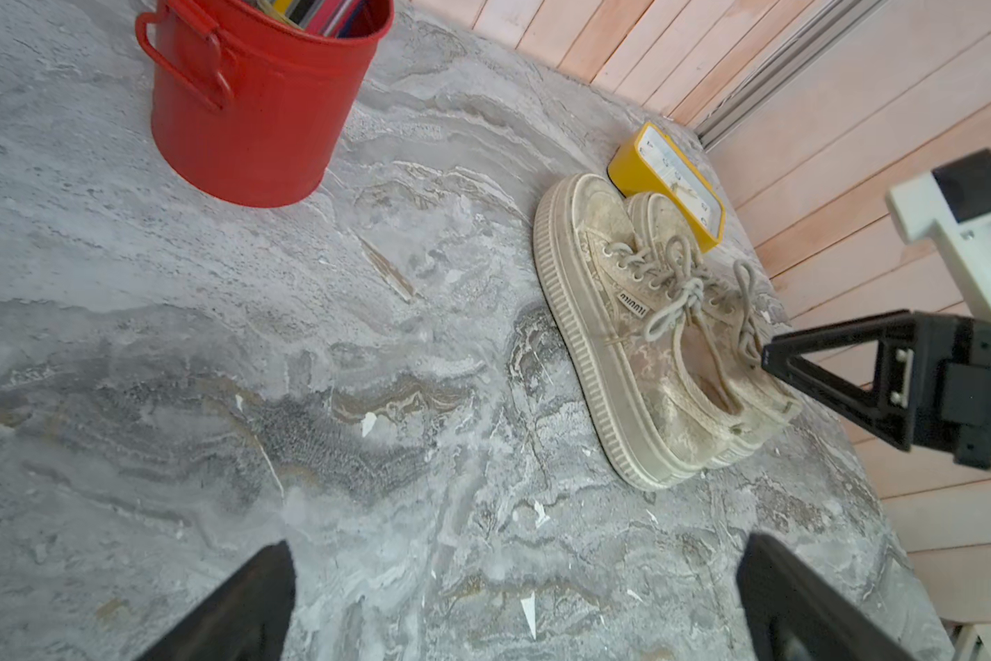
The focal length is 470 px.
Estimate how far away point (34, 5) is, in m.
0.246
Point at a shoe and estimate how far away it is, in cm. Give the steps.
Pixel: (624, 306)
Edges: (581, 175), (693, 474)
Size in the image = sqrt((693 - 581)^2 + (474 - 175)^2) = 319 px
Actual size: about 23.1 cm
Distance = focal length * actual size / size in the image = 470 * 23.1 / 319 = 34.0 cm
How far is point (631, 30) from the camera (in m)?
0.594
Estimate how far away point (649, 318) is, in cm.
34.3
